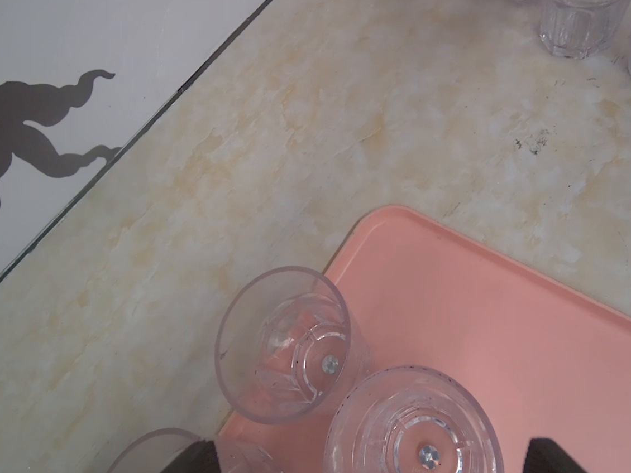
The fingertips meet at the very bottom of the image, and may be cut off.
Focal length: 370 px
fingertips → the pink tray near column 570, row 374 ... 208 mm
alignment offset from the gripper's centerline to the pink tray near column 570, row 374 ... right: 138 mm and down: 93 mm
